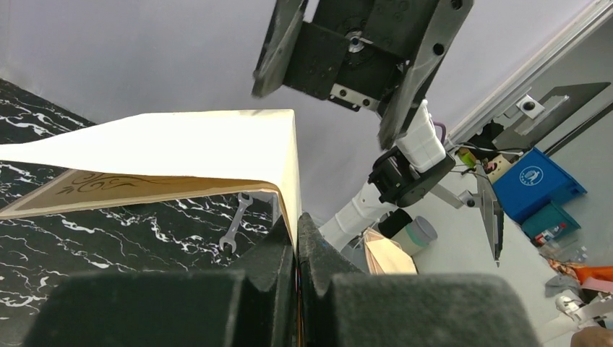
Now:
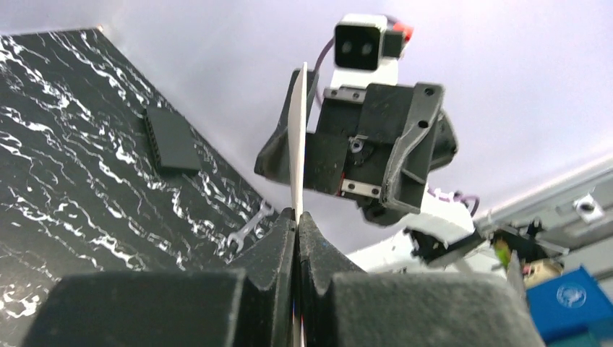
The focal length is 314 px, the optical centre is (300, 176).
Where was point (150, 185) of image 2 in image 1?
[124, 222]
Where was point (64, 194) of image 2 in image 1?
[40, 268]
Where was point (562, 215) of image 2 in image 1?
[510, 116]
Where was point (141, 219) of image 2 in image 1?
[128, 259]
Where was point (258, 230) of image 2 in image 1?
[245, 223]
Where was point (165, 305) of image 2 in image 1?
on the gripper
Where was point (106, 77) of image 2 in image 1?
[29, 127]
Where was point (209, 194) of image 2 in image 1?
[185, 207]
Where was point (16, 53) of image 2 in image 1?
out of view
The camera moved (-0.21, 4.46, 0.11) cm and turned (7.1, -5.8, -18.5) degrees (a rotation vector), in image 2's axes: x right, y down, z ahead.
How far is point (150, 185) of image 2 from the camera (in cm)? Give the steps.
Match in image 1: (124, 222)
Lens distortion: small
With the camera's turn undone = (124, 222) rotated by (-7.1, 5.8, 18.5) degrees = (150, 207)
Parallax in y = 207 − 185 = 22 px
Pixels from centre = 207 − 176 = 31 px
Depth = (focal length × move down − pixels from centre × move ahead) / parallax = (314 × 4.46 − 31 × 0.11) / 22 = (1400.44 − 3.41) / 22 = 1397.03 / 22 = 63.5 cm
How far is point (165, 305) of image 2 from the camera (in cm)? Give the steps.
Match in image 1: it moves with the camera, so can't triangulate
Depth by eye ≈ 3.1 cm
